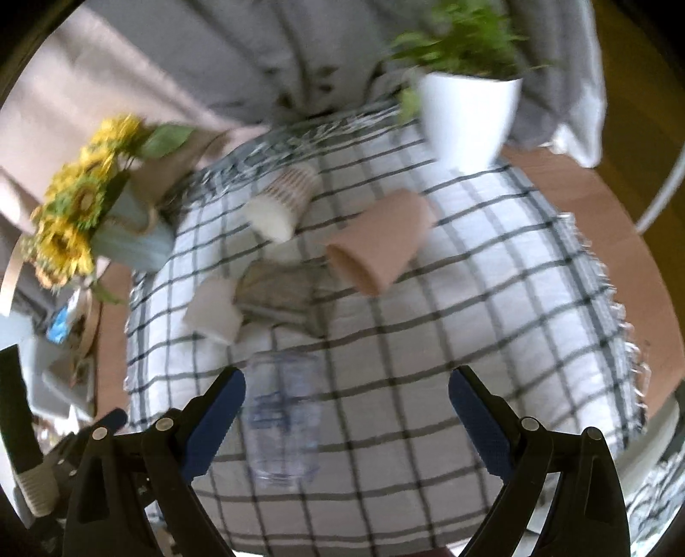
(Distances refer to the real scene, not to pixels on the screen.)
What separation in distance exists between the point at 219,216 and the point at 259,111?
197 millimetres

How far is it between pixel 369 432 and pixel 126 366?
0.419 metres

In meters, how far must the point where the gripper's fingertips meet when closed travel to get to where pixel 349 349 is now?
0.133

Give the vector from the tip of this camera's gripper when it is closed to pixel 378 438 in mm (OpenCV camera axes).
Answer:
(29, 97, 90)

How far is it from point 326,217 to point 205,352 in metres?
0.237

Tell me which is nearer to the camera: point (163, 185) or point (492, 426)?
point (492, 426)

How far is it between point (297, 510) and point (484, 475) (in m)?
0.188

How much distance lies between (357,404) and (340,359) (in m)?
0.049

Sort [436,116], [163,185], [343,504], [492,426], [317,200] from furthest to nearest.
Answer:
[163,185]
[317,200]
[436,116]
[343,504]
[492,426]

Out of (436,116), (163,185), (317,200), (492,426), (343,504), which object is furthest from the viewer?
(163,185)

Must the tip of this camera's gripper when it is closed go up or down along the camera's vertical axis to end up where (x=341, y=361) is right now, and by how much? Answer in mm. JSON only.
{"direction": "down", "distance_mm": 30}

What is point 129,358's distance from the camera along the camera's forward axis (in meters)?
0.331

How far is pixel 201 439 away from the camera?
0.223 feet

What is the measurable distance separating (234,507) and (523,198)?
52.9 centimetres

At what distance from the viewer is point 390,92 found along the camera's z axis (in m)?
0.365

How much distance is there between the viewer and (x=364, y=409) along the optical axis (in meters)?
0.233

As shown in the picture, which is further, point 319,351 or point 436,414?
point 319,351

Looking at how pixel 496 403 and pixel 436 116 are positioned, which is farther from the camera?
pixel 436 116

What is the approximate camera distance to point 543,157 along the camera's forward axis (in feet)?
1.003

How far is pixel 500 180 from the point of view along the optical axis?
299 mm

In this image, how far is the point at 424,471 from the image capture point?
19.6cm

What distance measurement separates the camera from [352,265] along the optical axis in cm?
27.0

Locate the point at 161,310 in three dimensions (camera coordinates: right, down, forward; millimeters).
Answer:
(-297, 26, 348)

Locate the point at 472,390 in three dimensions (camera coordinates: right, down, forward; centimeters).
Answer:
(4.7, 3.6, 8.6)

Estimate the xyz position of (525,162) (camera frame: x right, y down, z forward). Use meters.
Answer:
(0.284, -0.209, 0.308)

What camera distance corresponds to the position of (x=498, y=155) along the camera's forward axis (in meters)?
0.316

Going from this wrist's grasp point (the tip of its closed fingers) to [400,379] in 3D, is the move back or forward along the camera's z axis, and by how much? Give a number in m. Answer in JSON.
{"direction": "forward", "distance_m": 0.108}
